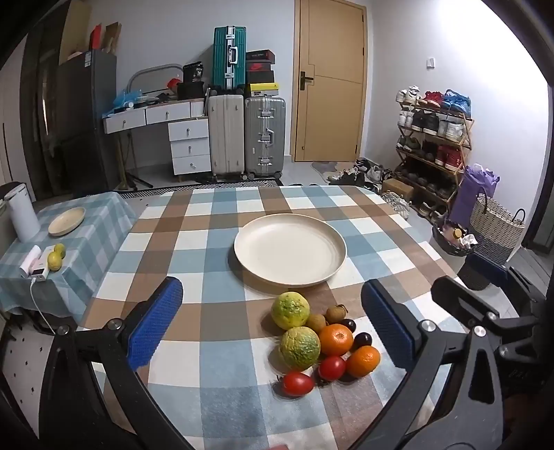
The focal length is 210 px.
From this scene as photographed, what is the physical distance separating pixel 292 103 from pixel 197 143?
5.137ft

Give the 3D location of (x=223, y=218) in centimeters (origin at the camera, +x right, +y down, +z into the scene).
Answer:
(-15.5, -1.8, 60.3)

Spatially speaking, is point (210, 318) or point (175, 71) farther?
point (175, 71)

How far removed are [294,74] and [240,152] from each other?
5.044ft

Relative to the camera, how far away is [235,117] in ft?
6.170

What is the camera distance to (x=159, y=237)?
0.505m

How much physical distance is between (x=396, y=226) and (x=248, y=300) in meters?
0.504

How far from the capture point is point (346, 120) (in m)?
2.996

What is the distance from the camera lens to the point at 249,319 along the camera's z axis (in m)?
0.336

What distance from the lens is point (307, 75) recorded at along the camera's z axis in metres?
2.493

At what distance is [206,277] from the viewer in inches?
16.12

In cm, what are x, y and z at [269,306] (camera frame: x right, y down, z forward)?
(-1.4, 14.4, 36.1)

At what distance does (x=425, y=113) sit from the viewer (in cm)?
151.5

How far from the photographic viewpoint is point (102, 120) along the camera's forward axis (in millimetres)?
1596

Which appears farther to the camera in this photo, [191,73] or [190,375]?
[191,73]

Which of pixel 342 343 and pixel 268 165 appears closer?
pixel 342 343

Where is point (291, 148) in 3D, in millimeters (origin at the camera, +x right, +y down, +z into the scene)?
(231, -1155, 3099)

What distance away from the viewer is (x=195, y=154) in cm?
203.1

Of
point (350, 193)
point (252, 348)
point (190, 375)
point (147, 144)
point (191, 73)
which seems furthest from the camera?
point (147, 144)

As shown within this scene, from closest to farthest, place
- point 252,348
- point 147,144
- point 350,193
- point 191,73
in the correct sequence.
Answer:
point 252,348
point 350,193
point 191,73
point 147,144

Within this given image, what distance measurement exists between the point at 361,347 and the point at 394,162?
3.039 m

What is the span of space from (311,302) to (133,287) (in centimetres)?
35.6

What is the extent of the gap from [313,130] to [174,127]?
2.035 metres
